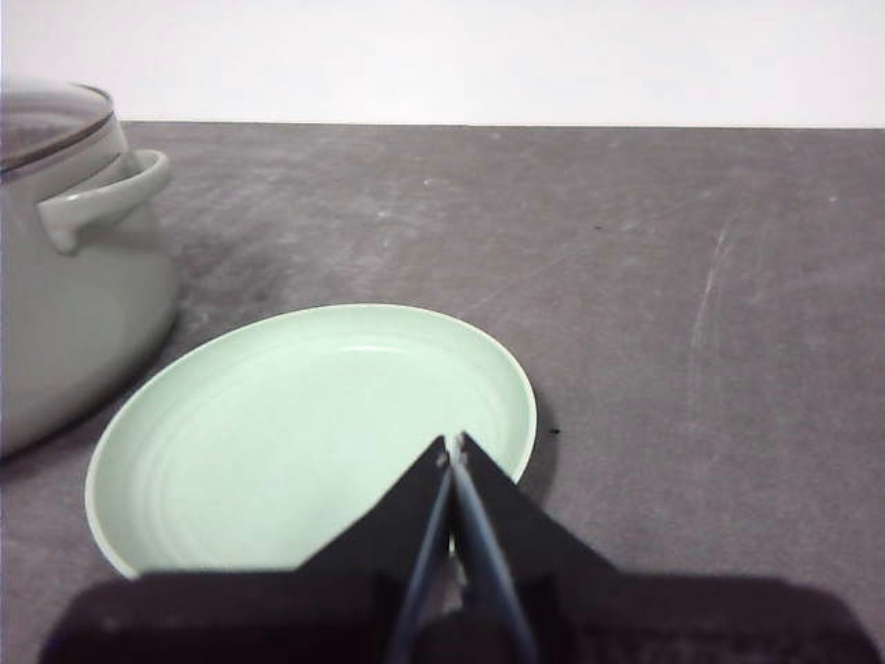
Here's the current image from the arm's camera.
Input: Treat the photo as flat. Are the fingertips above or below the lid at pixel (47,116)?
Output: The fingertips appear below the lid at pixel (47,116) in the photo.
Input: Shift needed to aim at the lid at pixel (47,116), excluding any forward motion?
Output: Jog 26.1 cm left and 5.5 cm up.
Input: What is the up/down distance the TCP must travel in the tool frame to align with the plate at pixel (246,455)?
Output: Estimate: 9.4 cm down.
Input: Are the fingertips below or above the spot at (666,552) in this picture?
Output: In the picture, the fingertips are above the spot at (666,552).
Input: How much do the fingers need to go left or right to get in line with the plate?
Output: 10.0 cm left, roughly.
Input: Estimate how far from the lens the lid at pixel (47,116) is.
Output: The depth is 40.3 cm.
